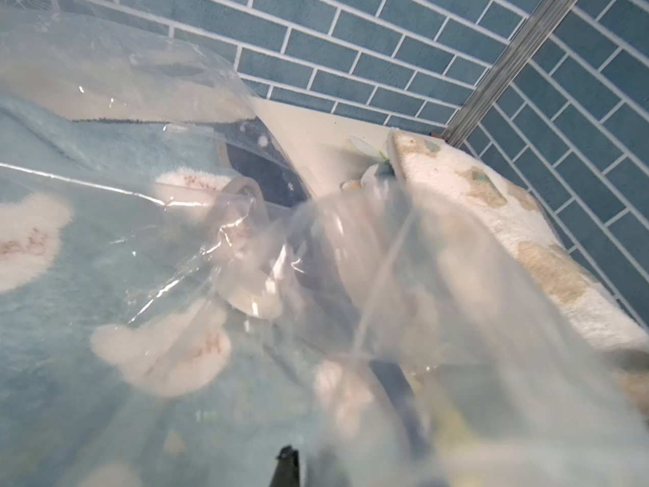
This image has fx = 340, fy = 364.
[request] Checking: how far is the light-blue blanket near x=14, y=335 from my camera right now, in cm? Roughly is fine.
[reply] In this image, the depth of the light-blue blanket near x=14, y=335 is roughly 13 cm.
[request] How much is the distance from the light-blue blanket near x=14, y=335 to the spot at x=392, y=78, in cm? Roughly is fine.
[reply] Measured point to point, the light-blue blanket near x=14, y=335 and the spot at x=392, y=78 are 60 cm apart.
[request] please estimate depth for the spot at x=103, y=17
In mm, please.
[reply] The spot at x=103, y=17 lies at roughly 389 mm from the camera.
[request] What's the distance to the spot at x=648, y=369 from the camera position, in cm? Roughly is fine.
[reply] In this image, the depth of the spot at x=648, y=369 is roughly 27 cm.
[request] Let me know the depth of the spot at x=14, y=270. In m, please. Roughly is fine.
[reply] The camera is separated from the spot at x=14, y=270 by 0.13 m.
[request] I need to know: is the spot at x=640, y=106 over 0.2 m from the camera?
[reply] Yes
